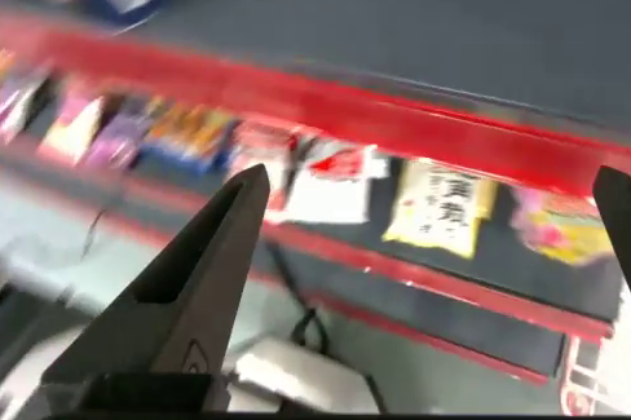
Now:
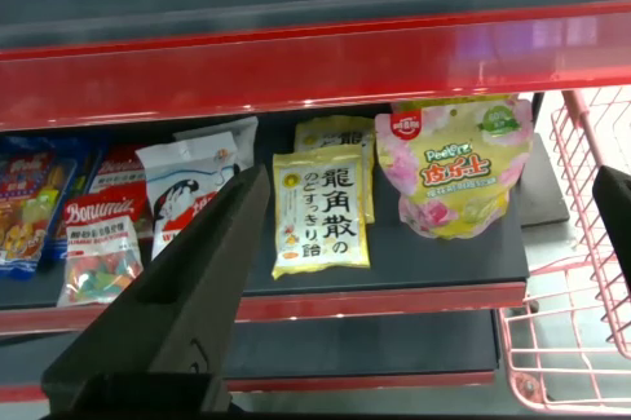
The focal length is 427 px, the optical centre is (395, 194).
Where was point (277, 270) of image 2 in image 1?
[388, 234]
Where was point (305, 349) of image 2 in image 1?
[387, 293]
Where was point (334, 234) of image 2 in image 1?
[447, 219]
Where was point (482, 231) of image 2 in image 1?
[585, 265]
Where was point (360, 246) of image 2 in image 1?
[468, 237]
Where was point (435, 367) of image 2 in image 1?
[495, 352]
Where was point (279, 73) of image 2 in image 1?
[466, 147]
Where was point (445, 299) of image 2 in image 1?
[528, 310]
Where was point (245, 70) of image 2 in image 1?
[439, 137]
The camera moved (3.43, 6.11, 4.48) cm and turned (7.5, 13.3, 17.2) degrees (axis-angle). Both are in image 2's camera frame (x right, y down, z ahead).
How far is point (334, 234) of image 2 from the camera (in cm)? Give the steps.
In image 1: (447, 219)
Lens distortion: small
Corrected for the turn = (447, 219) rotated by (-7.5, -13.3, -17.2) degrees = (362, 273)
Shift in y = 273 - 234 = 39 px
Pixels from centre = 273 - 194 = 79 px
Depth = (focal length * move down - pixels from centre * move ahead) / shift = (427 * 6.11 - 79 * 4.48) / 39 = (2608.97 - 353.92) / 39 = 2255.05 / 39 = 57.8 cm
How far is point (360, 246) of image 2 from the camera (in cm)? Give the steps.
In image 1: (468, 237)
Lens distortion: small
Corrected for the turn = (468, 237) rotated by (-7.5, -13.3, -17.2) degrees = (388, 284)
Shift in y = 284 - 246 = 38 px
Pixels from centre = 284 - 194 = 90 px
Depth = (focal length * move down - pixels from centre * move ahead) / shift = (427 * 6.11 - 90 * 4.48) / 38 = (2608.97 - 403.2) / 38 = 2205.77 / 38 = 58.0 cm
